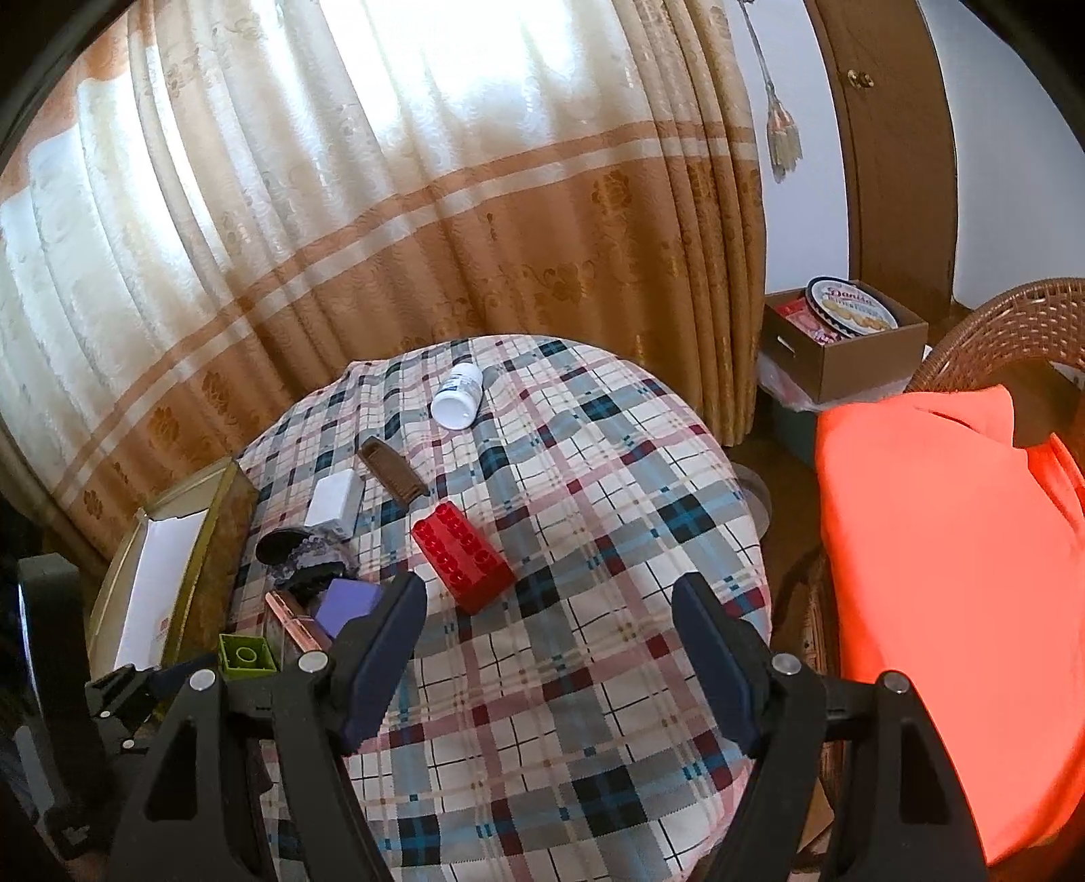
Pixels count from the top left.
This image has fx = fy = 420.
Q1. Tell me the distance from the viewpoint to the plaid table @ [609, 664].
A. 6.1 in B. 9.2 in C. 14.0 in
A1. A

Q2. Determine whether the red brick @ [463, 552] is narrower than 2 in.
A. No B. Yes
A2. B

Q3. As seen in the photo, which lies farther from the camera: the red brick @ [463, 552] or the cookie tin @ [849, 312]?
A. the cookie tin B. the red brick
A3. A

